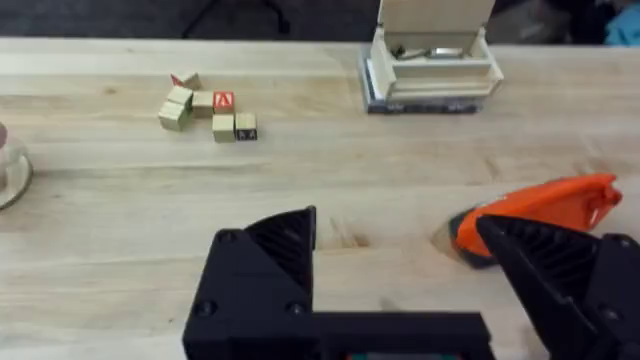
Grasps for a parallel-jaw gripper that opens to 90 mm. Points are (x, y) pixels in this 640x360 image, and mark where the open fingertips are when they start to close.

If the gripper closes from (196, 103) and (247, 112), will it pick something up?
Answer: No

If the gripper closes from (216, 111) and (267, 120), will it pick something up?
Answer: No

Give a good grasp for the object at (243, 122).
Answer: [[212, 131], [260, 131]]

